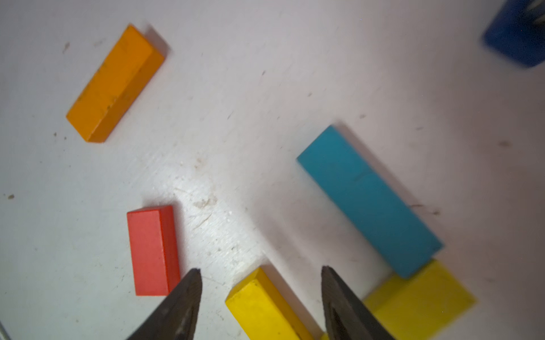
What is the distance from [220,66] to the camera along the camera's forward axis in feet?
0.462

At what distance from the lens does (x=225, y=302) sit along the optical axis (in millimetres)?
130

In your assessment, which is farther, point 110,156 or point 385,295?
point 110,156

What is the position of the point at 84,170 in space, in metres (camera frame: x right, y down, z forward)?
(-0.155, 0.000, 0.163)

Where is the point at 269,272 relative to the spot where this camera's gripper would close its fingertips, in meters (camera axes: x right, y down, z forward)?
(0.002, 0.019, 0.043)

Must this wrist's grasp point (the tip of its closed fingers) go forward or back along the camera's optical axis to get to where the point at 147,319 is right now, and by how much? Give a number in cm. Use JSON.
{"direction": "back", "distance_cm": 3.1}

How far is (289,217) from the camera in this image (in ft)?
0.444

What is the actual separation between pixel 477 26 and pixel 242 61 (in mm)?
147

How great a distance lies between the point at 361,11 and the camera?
0.125 metres

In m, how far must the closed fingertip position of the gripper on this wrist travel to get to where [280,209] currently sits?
0.049

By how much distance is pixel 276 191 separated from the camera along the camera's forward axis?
136mm

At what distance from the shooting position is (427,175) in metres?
0.122

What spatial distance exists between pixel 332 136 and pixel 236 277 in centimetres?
11.7

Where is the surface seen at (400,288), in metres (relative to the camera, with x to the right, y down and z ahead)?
(0.082, 0.067, 0.115)

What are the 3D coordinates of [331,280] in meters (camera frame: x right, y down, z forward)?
(0.028, 0.044, 0.082)

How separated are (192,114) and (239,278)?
0.397ft

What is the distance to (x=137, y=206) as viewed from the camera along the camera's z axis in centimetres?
15.5

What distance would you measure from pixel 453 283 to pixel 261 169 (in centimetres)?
12.9

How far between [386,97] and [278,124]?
72mm

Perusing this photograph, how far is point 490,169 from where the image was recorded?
11.6 centimetres

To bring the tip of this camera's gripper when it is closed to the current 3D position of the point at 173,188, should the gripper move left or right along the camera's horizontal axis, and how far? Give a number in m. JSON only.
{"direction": "left", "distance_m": 0.072}

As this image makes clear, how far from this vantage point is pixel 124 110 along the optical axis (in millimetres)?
152

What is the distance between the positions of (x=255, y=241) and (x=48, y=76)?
224mm

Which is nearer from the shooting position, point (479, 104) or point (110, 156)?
point (479, 104)
